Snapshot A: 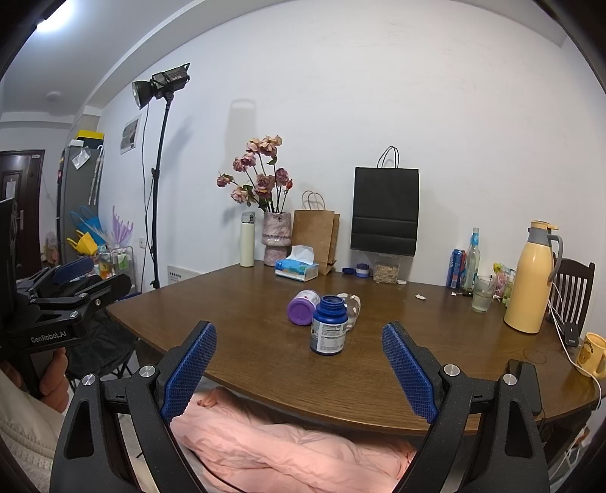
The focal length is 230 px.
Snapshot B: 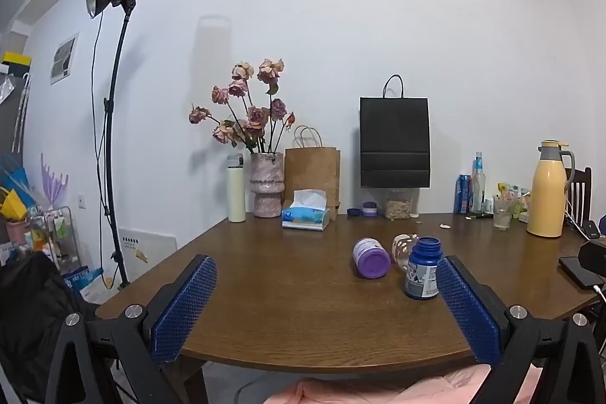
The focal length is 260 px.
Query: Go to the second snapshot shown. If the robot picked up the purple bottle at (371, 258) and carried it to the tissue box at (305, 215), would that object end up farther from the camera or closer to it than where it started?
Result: Farther
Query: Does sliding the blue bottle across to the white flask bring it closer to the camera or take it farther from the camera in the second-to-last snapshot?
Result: Farther
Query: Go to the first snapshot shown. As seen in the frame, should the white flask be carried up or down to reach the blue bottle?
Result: Down
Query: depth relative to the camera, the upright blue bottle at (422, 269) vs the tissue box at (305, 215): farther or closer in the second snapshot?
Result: Closer
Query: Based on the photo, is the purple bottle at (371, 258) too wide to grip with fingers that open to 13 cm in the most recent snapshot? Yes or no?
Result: No
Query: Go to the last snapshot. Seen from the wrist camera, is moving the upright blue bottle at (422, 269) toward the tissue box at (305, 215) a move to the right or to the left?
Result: Left
